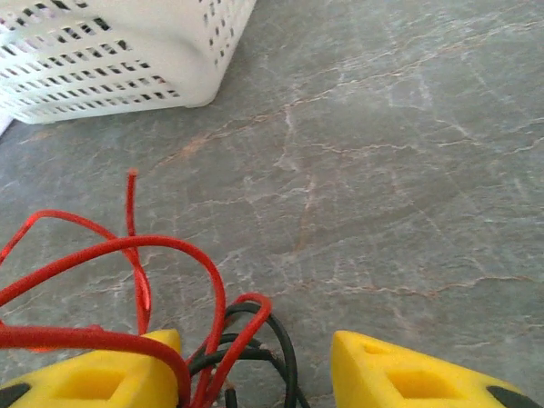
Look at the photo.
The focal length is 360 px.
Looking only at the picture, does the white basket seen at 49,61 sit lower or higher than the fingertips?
In the picture, the white basket seen at 49,61 appears higher than the fingertips.
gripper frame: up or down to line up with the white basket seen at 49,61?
It's up in the gripper's frame.
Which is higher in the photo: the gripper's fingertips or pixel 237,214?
In the photo, pixel 237,214 appears higher than the gripper's fingertips.
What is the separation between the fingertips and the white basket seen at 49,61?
It's 19.9 centimeters.
